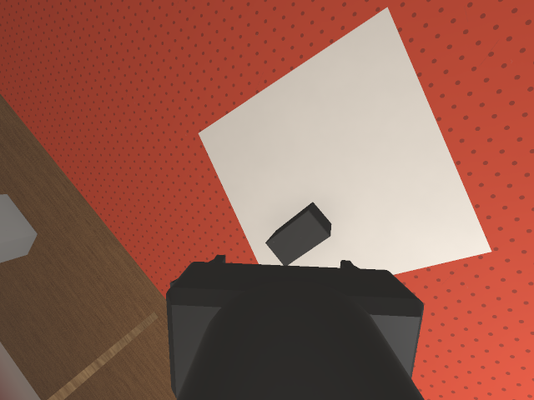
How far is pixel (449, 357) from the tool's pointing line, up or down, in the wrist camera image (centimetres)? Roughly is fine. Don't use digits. down fourteen centimetres
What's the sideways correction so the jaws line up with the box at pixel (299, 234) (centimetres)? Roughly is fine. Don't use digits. right two centimetres
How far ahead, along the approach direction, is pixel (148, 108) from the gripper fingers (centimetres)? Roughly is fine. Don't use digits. seventeen centimetres
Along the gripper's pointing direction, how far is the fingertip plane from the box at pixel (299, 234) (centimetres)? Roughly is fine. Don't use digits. six centimetres
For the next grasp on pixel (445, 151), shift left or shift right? right
